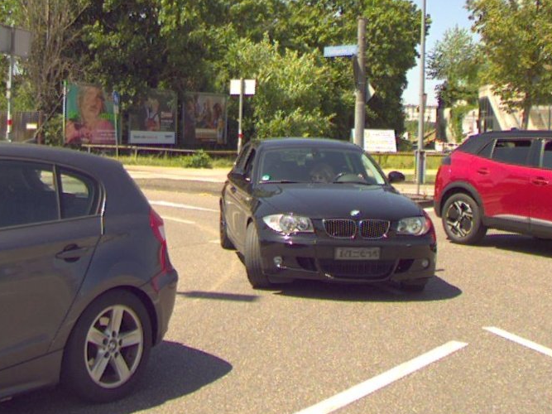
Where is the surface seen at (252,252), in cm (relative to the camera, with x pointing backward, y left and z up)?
(-791, 24, -41)

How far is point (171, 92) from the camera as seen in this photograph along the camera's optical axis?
41.3 metres

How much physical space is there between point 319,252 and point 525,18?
27604mm

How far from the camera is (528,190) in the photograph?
1112 centimetres

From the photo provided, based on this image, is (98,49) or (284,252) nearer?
(284,252)

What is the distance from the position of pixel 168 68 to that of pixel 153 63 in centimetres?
75

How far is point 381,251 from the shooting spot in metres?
7.65

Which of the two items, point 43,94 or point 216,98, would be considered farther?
point 216,98

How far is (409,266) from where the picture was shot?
26.2 feet

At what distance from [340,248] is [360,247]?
0.17 m

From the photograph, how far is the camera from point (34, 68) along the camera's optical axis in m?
34.9

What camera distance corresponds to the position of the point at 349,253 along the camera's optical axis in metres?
7.65

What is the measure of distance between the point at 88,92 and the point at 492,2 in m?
16.9

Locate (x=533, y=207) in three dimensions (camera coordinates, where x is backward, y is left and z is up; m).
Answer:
(-11.08, -3.10, 0.02)

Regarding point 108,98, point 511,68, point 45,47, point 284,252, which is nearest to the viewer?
point 284,252

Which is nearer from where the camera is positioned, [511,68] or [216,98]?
[511,68]

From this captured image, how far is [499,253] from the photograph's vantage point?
35.9 feet

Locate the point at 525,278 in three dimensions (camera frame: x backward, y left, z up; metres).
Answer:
(-9.14, -2.46, -0.67)

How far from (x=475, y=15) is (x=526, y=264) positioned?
2466 centimetres

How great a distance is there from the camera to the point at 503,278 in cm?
910

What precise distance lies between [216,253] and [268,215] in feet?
8.10

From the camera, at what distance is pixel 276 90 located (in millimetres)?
48070

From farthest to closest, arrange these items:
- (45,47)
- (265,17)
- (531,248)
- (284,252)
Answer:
(265,17), (45,47), (531,248), (284,252)
